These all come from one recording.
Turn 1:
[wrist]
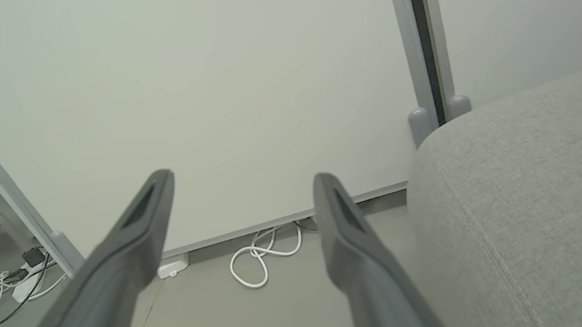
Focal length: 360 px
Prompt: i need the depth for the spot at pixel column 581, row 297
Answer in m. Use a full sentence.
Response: The depth of the spot at pixel column 581, row 297 is 0.233m.

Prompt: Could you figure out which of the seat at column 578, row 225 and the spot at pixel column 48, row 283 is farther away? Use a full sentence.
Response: Between the seat at column 578, row 225 and the spot at pixel column 48, row 283, the greater distance from the camera belongs to the spot at pixel column 48, row 283.

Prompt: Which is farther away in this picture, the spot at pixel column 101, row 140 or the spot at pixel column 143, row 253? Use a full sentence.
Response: In terms of distance to the camera, between the spot at pixel column 101, row 140 and the spot at pixel column 143, row 253 the larger belongs to the spot at pixel column 101, row 140.

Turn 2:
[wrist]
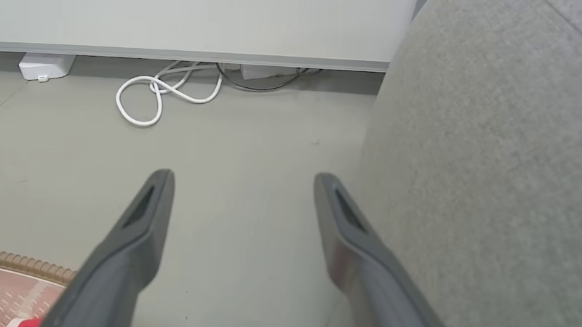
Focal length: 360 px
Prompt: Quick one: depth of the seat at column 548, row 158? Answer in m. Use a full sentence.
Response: The depth of the seat at column 548, row 158 is 0.123m.

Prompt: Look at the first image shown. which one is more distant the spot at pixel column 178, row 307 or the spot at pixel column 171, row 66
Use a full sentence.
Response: When the spot at pixel column 178, row 307 and the spot at pixel column 171, row 66 are compared by camera distance, the farther is the spot at pixel column 178, row 307.

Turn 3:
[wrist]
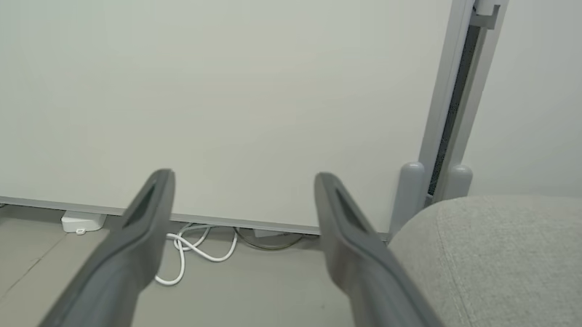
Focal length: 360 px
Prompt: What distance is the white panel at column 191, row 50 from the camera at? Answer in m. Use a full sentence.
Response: The distance from the camera to the white panel at column 191, row 50 comes out to 0.594m.

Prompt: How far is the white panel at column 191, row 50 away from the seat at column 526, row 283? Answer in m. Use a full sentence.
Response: The 3D distance between the white panel at column 191, row 50 and the seat at column 526, row 283 comes to 0.545m.

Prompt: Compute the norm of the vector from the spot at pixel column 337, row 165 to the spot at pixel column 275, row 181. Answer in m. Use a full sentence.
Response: Measured in 3D, the distance from the spot at pixel column 337, row 165 to the spot at pixel column 275, row 181 is 0.122m.

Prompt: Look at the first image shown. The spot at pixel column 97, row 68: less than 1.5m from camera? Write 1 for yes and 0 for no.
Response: 1

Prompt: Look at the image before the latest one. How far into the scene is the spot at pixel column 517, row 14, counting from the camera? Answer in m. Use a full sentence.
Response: The spot at pixel column 517, row 14 has a depth from the camera of 0.175m.

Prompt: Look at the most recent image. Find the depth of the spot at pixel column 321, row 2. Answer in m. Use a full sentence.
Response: From where the picture was taken, the spot at pixel column 321, row 2 is about 0.550m away.

